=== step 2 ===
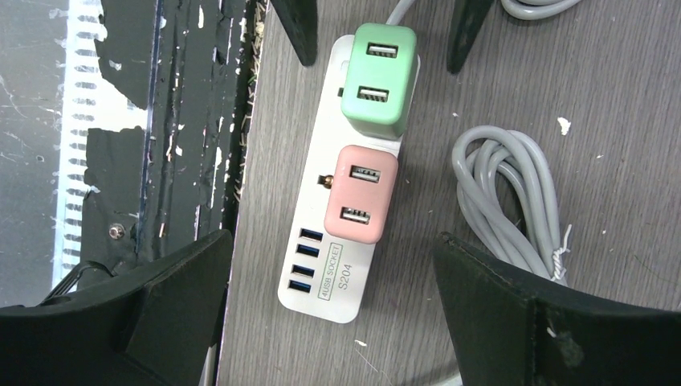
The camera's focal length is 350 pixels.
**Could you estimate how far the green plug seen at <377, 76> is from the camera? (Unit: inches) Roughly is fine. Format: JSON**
{"estimate_in": 5}

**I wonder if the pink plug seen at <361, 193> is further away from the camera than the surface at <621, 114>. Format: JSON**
{"estimate": false}

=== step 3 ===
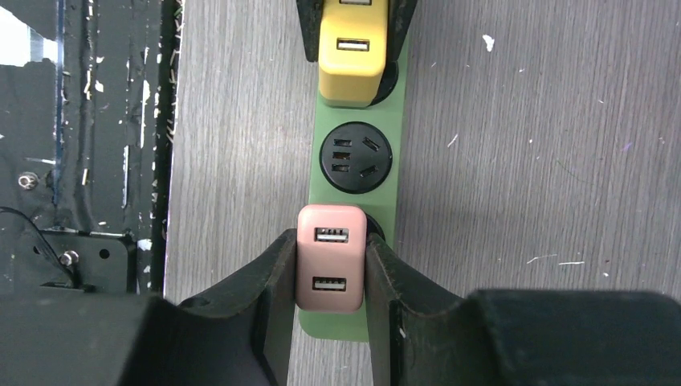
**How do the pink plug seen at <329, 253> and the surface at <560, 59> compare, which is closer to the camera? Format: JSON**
{"estimate": "pink plug seen at <329, 253>"}

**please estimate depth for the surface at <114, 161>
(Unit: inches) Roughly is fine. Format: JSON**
{"estimate_in": 9}

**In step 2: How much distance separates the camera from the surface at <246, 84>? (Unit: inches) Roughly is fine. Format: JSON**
{"estimate_in": 9}

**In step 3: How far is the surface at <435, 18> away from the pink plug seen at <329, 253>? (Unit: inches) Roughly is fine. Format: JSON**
{"estimate_in": 7}

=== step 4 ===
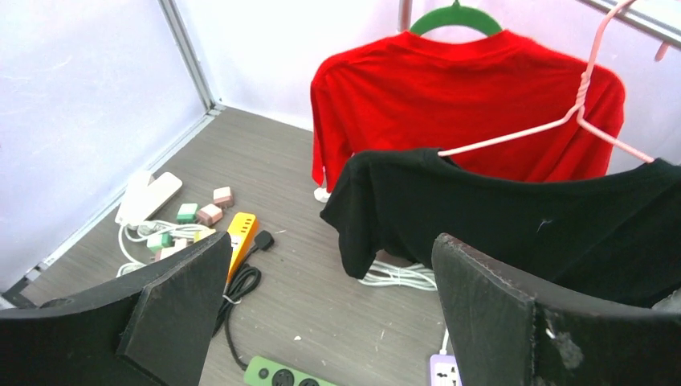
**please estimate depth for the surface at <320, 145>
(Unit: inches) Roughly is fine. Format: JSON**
{"estimate_in": 25}

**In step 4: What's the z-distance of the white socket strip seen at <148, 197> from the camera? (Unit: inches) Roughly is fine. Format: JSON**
{"estimate_in": 32}

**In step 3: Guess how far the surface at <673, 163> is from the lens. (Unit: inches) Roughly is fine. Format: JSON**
{"estimate_in": 9}

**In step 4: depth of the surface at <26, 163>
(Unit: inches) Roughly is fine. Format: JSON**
{"estimate_in": 29}

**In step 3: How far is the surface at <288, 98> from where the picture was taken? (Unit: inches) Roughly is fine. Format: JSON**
{"estimate_in": 9}

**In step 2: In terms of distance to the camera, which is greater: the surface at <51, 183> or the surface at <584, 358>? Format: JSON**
{"estimate": "surface at <51, 183>"}

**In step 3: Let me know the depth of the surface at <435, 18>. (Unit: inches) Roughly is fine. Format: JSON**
{"estimate_in": 8}

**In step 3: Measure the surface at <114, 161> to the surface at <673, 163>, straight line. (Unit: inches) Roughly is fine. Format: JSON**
{"estimate_in": 14}

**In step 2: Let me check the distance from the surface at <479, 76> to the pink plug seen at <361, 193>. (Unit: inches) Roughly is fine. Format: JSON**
{"estimate_in": 5}

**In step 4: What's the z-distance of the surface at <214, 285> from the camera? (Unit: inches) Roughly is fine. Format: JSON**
{"estimate_in": 5}

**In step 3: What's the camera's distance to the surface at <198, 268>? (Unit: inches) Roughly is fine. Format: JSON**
{"estimate_in": 9}

